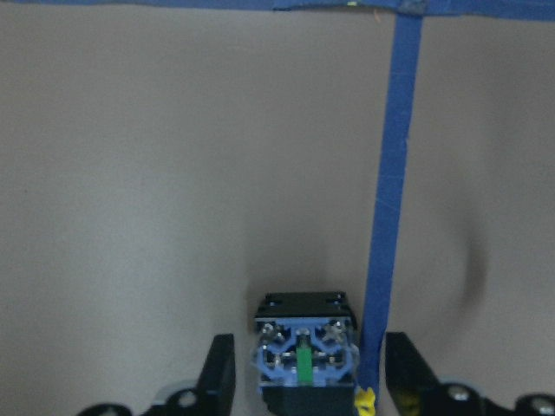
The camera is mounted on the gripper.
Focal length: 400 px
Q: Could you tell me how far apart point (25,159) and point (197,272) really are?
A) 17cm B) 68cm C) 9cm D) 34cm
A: C) 9cm
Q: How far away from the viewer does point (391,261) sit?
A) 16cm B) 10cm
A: A) 16cm
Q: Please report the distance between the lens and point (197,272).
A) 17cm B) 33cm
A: A) 17cm
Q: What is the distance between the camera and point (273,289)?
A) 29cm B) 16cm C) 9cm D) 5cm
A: B) 16cm
